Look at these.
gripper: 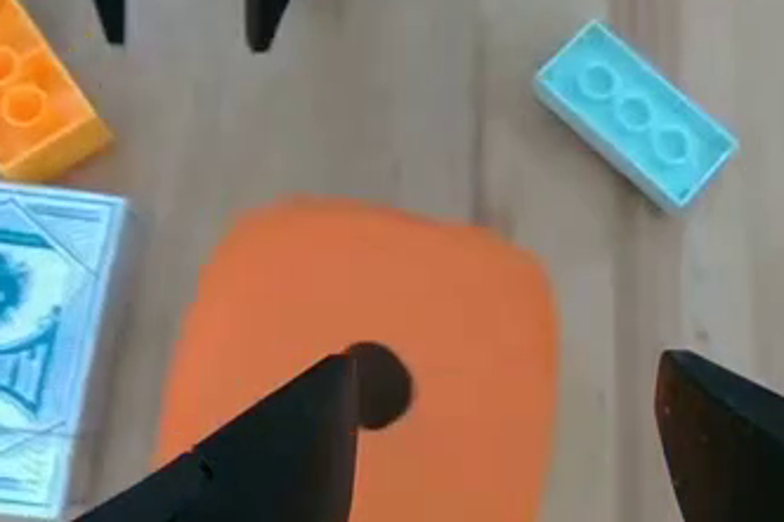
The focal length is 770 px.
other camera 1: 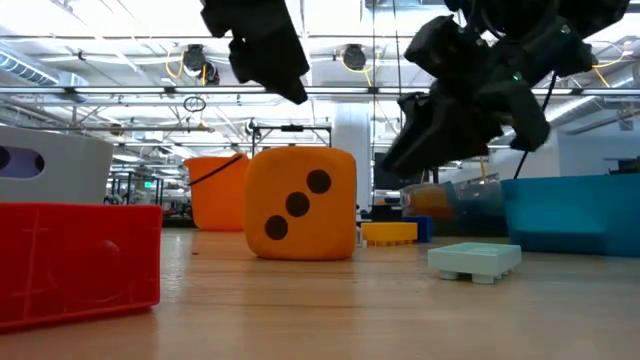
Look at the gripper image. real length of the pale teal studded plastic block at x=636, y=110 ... 65 mm.
